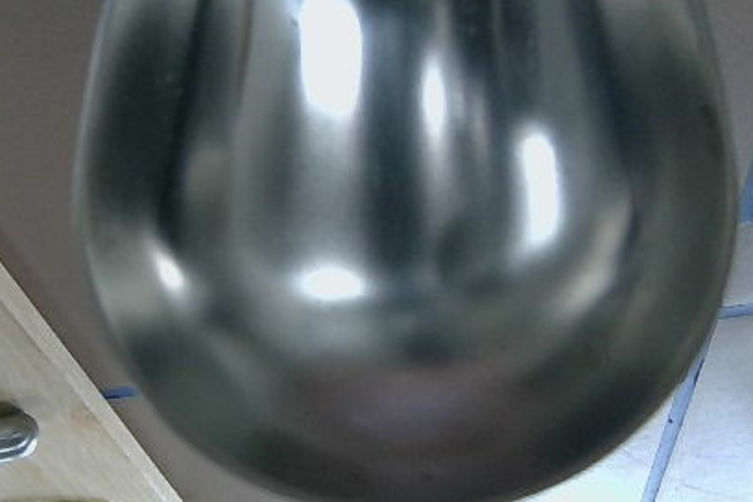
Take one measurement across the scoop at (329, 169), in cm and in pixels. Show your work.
Actual span: about 8.4 cm
Edge pixels: (80, 169), (731, 169)
Span in the image = 731 - 80 = 651 px
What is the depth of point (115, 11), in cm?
10.7
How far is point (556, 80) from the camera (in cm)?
9.1
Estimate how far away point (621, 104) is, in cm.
9.5
